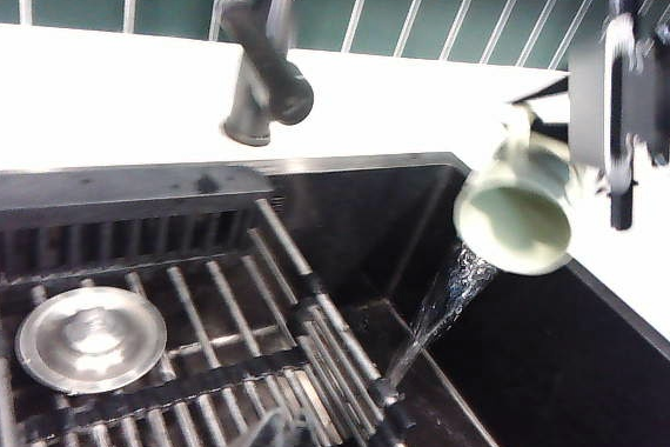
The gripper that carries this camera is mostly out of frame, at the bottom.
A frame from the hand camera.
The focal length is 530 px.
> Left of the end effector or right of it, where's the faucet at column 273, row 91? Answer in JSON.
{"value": "left"}
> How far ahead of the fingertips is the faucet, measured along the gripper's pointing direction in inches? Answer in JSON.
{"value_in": 13.0}
